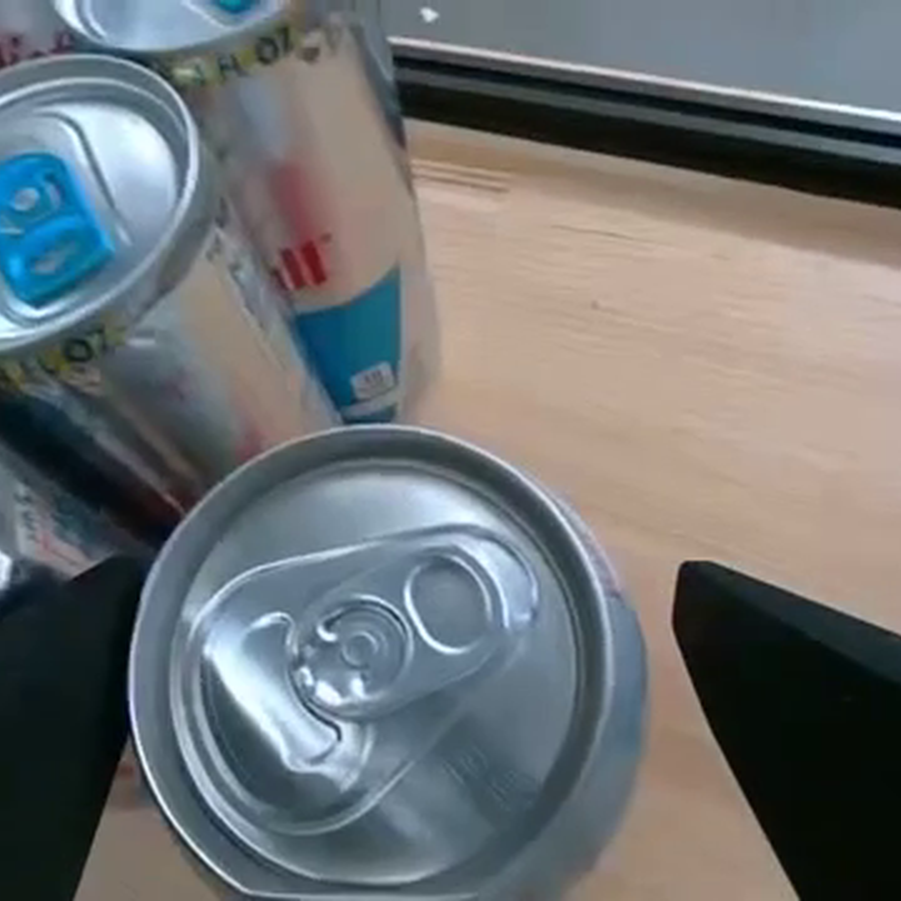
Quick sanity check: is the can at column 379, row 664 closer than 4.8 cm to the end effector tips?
Yes.
